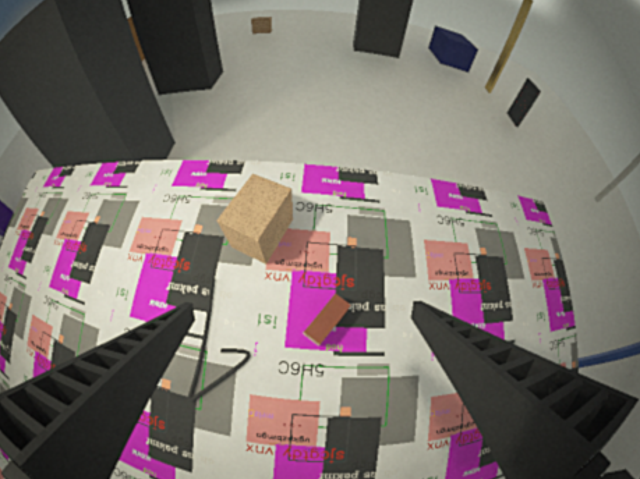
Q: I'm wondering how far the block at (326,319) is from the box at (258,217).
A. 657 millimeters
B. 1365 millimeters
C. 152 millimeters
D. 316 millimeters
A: C
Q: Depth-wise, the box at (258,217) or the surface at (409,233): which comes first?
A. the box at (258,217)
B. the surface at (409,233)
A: A
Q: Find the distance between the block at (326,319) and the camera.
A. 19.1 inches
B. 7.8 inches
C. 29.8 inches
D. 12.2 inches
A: D
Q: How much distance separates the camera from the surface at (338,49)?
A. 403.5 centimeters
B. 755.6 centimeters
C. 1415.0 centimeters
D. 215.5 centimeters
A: D
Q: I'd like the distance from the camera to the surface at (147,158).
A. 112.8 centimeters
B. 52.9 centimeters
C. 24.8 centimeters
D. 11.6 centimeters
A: A
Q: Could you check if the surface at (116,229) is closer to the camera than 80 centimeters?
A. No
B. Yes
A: B
